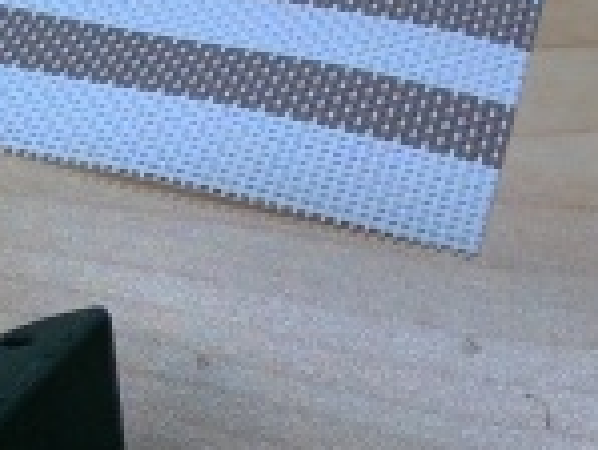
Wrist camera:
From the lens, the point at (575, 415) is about 102 mm away.
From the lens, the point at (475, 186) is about 121 mm away.
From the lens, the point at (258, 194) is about 124 mm away.
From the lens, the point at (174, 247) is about 121 mm away.
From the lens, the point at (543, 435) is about 101 mm away.
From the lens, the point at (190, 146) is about 129 mm away.
